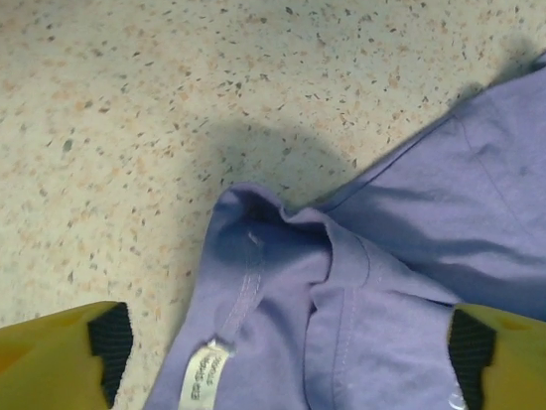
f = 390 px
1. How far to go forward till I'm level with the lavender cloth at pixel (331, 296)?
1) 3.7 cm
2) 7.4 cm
2) 7.4 cm
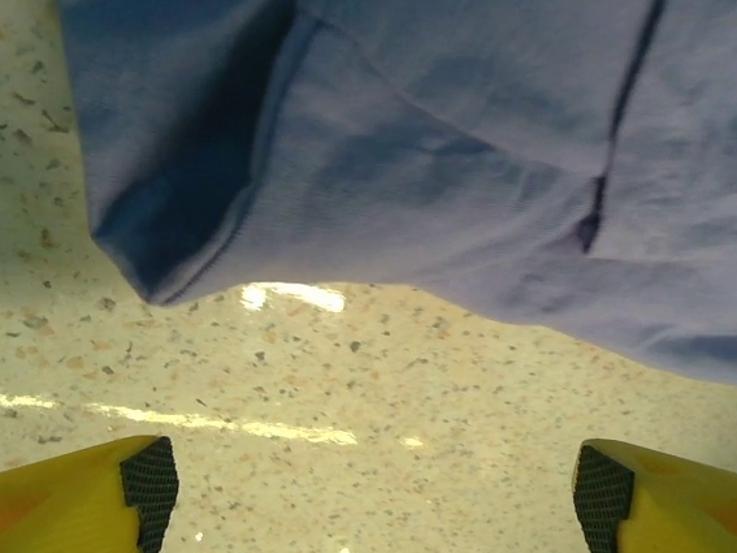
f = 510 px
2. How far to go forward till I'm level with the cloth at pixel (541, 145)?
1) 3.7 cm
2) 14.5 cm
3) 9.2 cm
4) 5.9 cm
4) 5.9 cm
